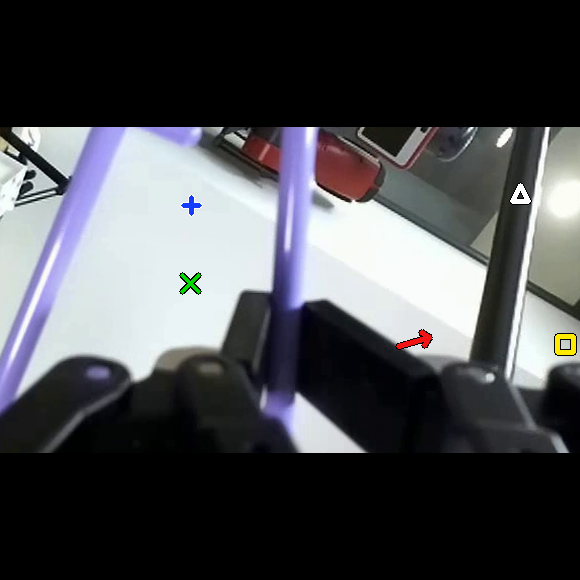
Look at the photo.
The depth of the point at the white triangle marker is 1.7 ft.
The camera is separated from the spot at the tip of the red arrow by 6.9 ft.
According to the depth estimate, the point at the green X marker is 7.2 ft from the camera.
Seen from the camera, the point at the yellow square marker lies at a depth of 8.9 ft.
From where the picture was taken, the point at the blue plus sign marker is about 7.0 ft away.
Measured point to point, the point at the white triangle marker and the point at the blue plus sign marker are 5.5 ft apart.
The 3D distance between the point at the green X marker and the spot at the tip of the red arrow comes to 2.2 ft.
